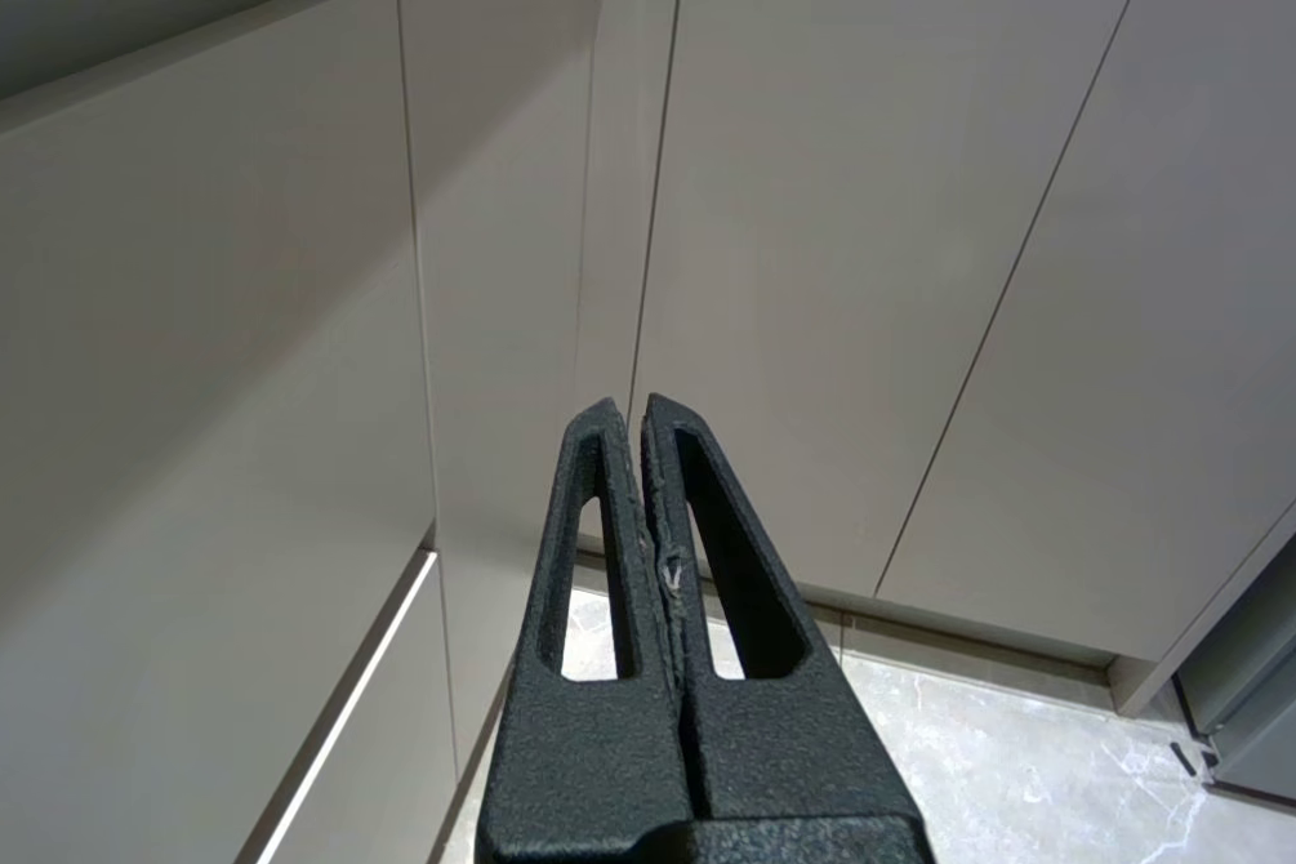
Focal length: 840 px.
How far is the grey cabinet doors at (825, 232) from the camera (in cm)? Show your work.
Physical size ≈ 32.0 cm
Edge pixels: (662, 163), (995, 305)
Size in the image = √((995 − 662)² + (305 − 163)²) = 362 px
Distance from the camera = focal length × physical size / size in the image = 840 × 32.0 / 362 = 74.3 cm
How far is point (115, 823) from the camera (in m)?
0.287
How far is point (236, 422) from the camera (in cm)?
30.1
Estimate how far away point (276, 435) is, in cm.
33.1
